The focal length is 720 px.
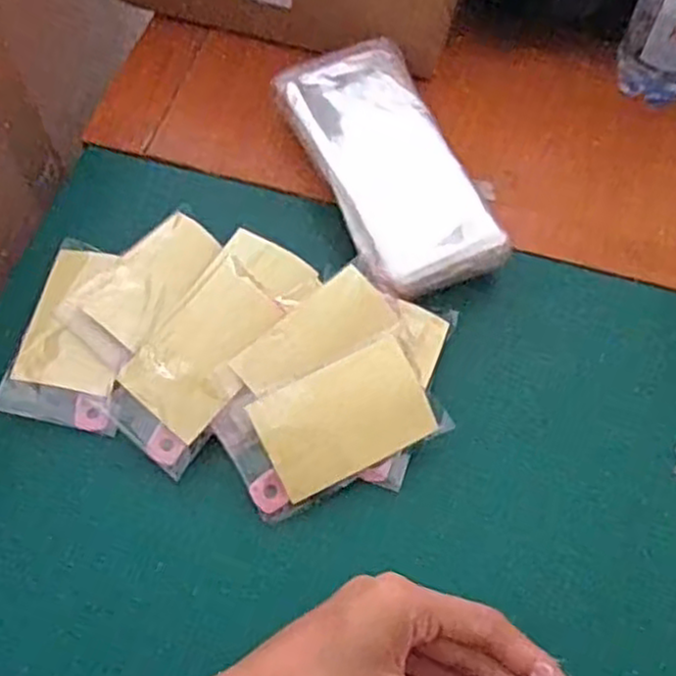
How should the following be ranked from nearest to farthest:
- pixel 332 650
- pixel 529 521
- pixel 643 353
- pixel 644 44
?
pixel 332 650
pixel 529 521
pixel 643 353
pixel 644 44

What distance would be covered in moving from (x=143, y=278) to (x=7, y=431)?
12.0 centimetres

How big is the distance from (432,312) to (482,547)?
14.6 cm

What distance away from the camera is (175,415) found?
39.9 centimetres

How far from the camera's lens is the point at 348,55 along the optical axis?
0.518m

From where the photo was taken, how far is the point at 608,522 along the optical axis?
15.60 inches

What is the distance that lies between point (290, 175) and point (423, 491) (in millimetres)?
243

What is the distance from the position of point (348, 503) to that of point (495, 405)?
10.8cm

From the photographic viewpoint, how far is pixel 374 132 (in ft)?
1.600

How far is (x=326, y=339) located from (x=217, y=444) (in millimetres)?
85

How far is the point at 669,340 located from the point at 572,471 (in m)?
0.111

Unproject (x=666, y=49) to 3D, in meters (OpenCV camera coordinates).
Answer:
(0.217, -0.187, 0.511)

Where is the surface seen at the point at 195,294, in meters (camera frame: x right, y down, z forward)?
(-0.086, -0.023, 0.435)

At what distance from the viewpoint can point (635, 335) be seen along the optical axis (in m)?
0.457

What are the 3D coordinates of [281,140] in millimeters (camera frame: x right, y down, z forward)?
(-41, -135, 529)

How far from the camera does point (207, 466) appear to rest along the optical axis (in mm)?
394

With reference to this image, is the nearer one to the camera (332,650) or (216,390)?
(332,650)

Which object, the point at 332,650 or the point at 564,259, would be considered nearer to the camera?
the point at 332,650

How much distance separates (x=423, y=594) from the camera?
0.264 meters

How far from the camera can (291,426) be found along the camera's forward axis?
0.394m

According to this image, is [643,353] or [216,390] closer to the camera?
[216,390]

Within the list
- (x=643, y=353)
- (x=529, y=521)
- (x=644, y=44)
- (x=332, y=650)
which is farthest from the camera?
(x=644, y=44)

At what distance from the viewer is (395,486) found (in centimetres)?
40.3
